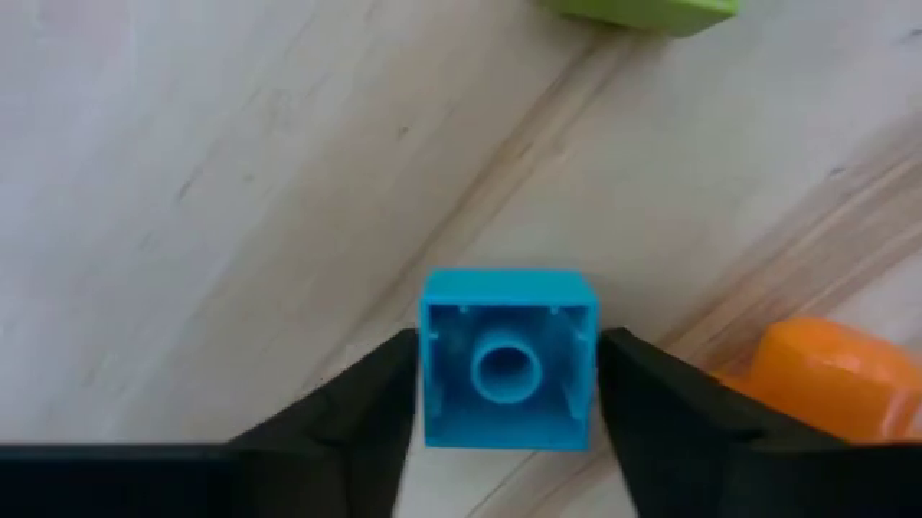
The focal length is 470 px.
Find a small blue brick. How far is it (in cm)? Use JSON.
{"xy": [507, 318], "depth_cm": 9.4}
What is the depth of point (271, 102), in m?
0.098
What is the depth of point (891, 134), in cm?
9.5
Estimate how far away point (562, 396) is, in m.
0.096
